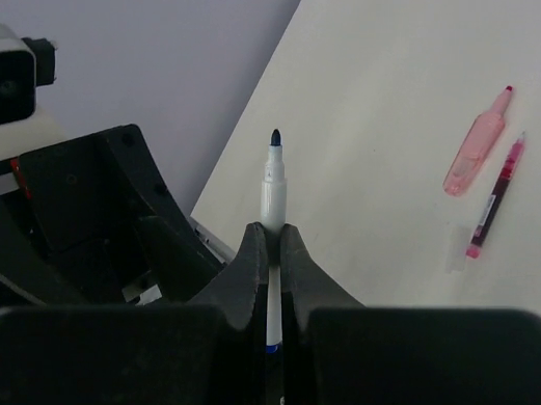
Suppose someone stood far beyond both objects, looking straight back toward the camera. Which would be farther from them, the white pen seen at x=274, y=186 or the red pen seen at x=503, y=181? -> The white pen
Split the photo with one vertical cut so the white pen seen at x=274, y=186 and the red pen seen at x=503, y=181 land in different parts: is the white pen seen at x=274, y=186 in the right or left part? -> Left
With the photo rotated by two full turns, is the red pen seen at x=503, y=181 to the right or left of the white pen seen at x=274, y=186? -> Right
